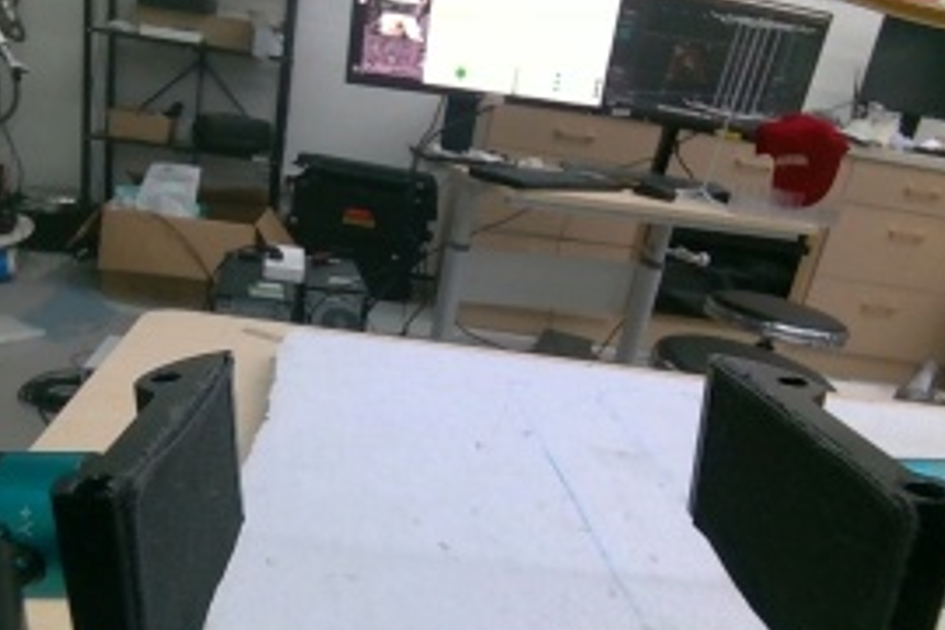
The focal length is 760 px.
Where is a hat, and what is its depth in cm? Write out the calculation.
Position in the image: (799, 138)
Edges: (770, 123), (832, 185)
Apparent span = sqrt((832 - 770)^2 + (185 - 123)^2) = 88 px
True span ≈ 19.7 cm
Distance = focal length * true span / apparent span = 760 * 19.7 / 88 = 170.1 cm
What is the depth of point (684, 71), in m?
1.870
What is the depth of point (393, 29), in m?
1.660
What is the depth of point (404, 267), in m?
2.787
